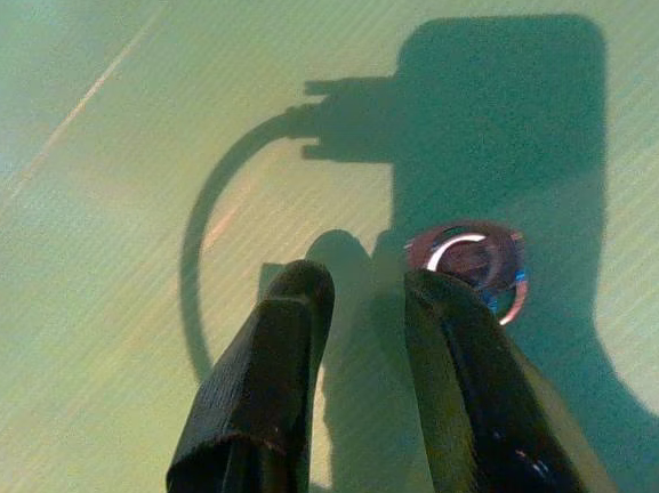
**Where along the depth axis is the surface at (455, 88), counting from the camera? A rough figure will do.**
Approximately 120 millimetres

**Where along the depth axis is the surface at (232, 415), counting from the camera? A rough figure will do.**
Approximately 62 millimetres

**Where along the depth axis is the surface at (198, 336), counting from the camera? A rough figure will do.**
Approximately 138 millimetres

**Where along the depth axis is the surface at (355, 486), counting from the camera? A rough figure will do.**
Approximately 111 millimetres

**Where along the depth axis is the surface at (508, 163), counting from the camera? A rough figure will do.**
Approximately 113 millimetres

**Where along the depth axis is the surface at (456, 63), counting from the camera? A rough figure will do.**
Approximately 121 millimetres

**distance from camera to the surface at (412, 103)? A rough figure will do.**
Approximately 124 millimetres

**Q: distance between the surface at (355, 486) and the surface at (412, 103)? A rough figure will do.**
Approximately 99 millimetres

